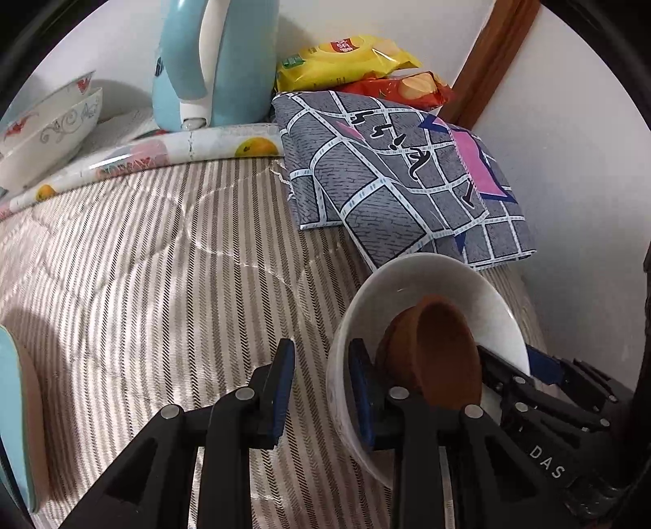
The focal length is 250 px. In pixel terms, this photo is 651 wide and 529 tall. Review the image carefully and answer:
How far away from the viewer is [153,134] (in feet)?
0.678

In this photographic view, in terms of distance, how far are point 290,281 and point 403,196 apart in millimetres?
88

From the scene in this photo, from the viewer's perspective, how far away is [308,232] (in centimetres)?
18.5

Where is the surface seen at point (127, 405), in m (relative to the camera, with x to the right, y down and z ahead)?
(-0.112, 0.070, 0.099)

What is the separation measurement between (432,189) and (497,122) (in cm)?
32.9

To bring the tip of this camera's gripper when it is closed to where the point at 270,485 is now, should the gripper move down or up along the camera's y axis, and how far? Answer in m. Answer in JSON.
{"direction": "down", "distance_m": 0.074}

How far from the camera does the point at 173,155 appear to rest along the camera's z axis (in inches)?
6.76

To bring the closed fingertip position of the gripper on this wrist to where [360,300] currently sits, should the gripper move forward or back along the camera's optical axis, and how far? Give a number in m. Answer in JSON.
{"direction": "back", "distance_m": 0.029}

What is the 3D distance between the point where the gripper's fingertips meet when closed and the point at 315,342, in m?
0.017

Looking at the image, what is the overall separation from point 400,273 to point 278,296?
76mm

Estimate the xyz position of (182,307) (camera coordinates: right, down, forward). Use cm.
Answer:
(-8.5, 1.5, 13.6)

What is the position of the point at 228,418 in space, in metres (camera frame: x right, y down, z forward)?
(-0.028, 0.040, 0.063)

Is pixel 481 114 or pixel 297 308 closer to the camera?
pixel 297 308

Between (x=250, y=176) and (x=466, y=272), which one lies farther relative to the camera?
(x=250, y=176)

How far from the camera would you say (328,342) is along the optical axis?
14.9 cm

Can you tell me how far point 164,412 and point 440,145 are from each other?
0.283 metres

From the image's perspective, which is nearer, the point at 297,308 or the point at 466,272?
the point at 466,272

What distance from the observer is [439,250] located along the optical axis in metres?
0.199

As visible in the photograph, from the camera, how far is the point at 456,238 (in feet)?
0.679

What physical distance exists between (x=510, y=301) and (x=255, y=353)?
9.99 inches

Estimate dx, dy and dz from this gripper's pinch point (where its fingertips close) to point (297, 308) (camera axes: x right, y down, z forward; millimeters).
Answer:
(-15, -19, 25)

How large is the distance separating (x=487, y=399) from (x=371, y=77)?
33.3 centimetres

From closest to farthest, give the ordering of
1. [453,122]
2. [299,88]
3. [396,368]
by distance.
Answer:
[396,368], [299,88], [453,122]

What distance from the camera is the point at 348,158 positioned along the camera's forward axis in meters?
0.140

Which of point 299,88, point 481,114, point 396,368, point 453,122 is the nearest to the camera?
point 396,368

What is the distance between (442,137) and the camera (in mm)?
199

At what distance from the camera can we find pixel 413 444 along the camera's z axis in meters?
0.054
